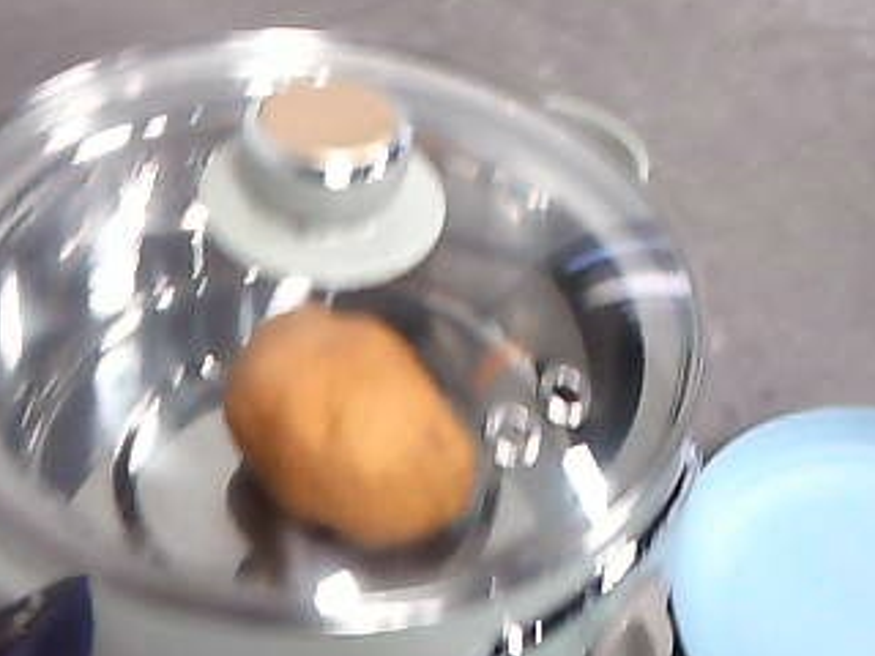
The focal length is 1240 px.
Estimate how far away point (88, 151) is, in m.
0.411
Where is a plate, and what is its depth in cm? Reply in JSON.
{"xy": [818, 523], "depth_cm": 51.2}
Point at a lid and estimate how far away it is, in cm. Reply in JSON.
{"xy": [162, 200], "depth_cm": 42.9}
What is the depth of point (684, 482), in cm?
37.6
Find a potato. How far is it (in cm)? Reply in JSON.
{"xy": [345, 427], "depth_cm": 38.6}
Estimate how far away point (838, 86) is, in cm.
75.7
